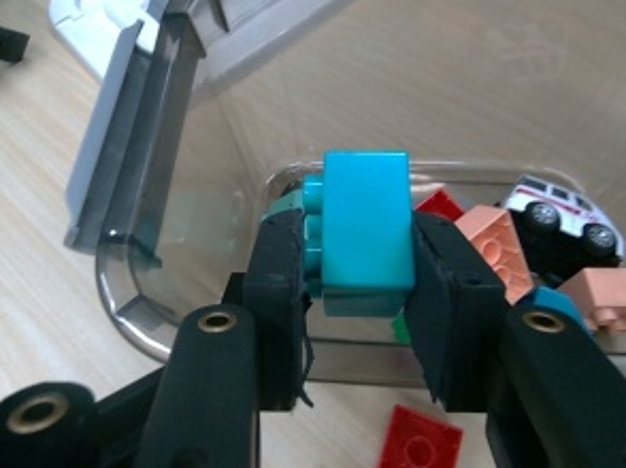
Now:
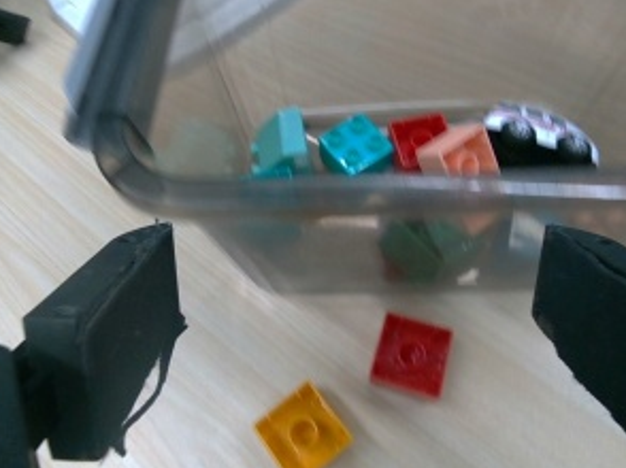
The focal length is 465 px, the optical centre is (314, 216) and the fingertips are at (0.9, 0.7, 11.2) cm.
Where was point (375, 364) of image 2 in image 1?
[382, 461]
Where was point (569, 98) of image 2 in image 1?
[600, 167]
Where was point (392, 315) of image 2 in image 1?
[401, 409]
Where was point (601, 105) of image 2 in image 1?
out of view
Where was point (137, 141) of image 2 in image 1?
[143, 257]
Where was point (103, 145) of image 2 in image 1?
[106, 267]
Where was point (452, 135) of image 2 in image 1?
[474, 216]
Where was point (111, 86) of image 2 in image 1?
[118, 188]
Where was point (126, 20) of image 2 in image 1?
[136, 94]
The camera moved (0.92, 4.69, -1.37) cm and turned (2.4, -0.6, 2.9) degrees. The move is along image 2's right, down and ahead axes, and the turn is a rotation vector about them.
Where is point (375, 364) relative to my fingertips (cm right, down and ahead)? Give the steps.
Match in image 1: (382, 461)
Lens distortion: small
Corrected for the turn = (382, 461) rotated by (-2.4, 0.6, -2.9) degrees = (402, 483)
Disparity in y = 483 - 364 = 119 px
Pixels from centre = 483 - 216 = 267 px
Depth = (focal length * move down - pixels from centre * move ahead) / disparity = (465 * 4.69 - 267 * (-1.37)) / 119 = (2180.85 - (-365.79)) / 119 = 2546.64 / 119 = 21.4 cm
Right of the camera = (x - centre x) * depth / focal length = (375 - 314) * 21.4 / 465 = 2.8 cm
Down from the camera = (y - centre y) * depth / focal length = (364 - 216) * 21.4 / 465 = 6.8 cm
Offset = (right, down, depth) - fingertips = (2.8, 6.8, 21.4) - (0.9, 0.7, 11.2) = (1.9, 6.1, 10.2) cm
Would closing now pinch that exact spot? no
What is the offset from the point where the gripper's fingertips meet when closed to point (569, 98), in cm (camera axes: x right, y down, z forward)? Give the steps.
Match in image 1: (600, 167)
Lens distortion: small
Corrected for the turn = (600, 167) rotated by (-2.4, 0.6, -2.9) degrees = (603, 172)
Disparity in y = 172 - 98 = 74 px
Pixels from centre = 172 - 216 = -44 px
Depth = (focal length * move down - pixels from centre * move ahead) / disparity = (465 * 4.69 - (-44) * (-1.37)) / 74 = (2180.85 - 60.28) / 74 = 2120.57 / 74 = 28.7 cm
Right of the camera ≈ 16.0 cm
Down from the camera ≈ -7.3 cm
Offset = (right, down, depth) - fingertips = (16.0, -7.3, 28.7) - (0.9, 0.7, 11.2) = (15.1, -8.0, 17.5) cm
Would closing now pinch that exact spot? no
